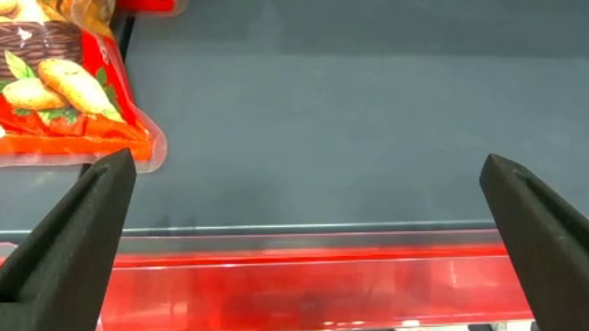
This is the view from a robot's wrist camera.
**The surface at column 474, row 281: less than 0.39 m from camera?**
Yes.

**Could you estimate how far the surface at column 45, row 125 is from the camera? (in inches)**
7.3 in.

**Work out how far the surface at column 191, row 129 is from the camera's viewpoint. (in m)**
0.218 m.

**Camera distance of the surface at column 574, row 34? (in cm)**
30.7 cm.

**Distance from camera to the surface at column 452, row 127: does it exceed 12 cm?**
Yes.

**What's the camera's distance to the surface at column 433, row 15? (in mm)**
309 mm.

